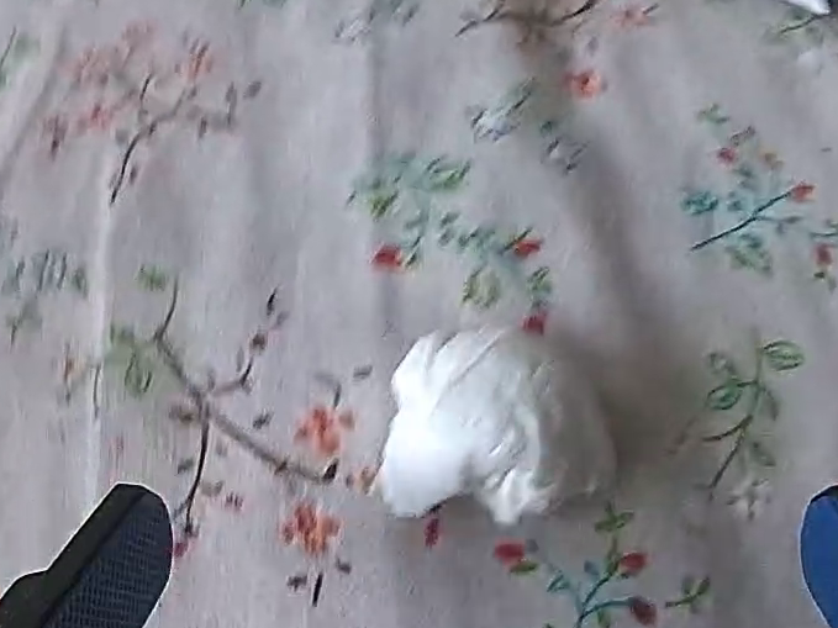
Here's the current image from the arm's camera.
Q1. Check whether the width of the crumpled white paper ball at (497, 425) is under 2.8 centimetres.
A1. nope

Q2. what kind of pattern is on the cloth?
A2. it has a print of branches with green leaves and red and orange flowers.

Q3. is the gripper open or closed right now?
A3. it's open, with its two fingers spread wide apart.

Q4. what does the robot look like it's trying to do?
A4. it seems to be getting ready to pick up the crumpled white thing.

